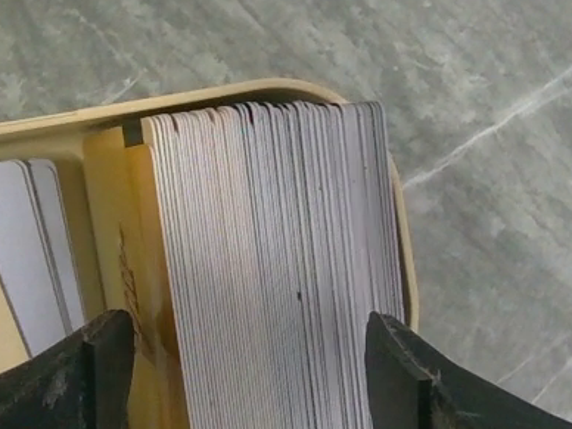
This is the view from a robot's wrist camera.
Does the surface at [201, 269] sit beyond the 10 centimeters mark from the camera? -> Yep
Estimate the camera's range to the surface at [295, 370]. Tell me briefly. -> About 15.0 centimeters from the camera.
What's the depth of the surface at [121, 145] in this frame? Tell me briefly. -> Estimated at 14.3 centimeters.
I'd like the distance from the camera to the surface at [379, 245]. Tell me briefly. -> It's about 16.2 centimeters away.
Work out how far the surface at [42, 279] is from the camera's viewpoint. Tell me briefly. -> Roughly 14.9 centimeters from the viewpoint.
